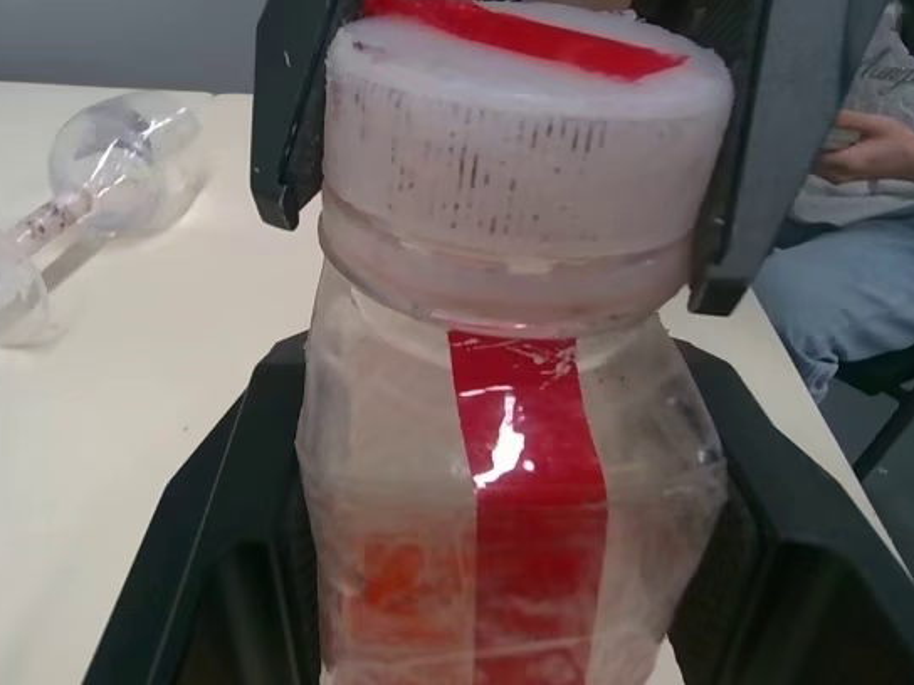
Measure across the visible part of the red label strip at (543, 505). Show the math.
True size: about 1.1 cm
Edge pixels: (478, 511), (605, 500)
Apparent size = sqrt((605 - 478)^2 + (511 - 500)^2) = 127 px
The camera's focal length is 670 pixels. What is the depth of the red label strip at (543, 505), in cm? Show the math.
Distance from the camera = focal length * true size / apparent size = 670 * 1.1 / 127 = 5.8 cm
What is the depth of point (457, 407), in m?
0.06
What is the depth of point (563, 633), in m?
0.06
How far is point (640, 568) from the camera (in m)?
0.06
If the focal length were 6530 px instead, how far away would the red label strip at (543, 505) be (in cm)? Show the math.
Distance from the camera = focal length * true size / apparent size = 6530 * 1.1 / 127 = 56.6 cm
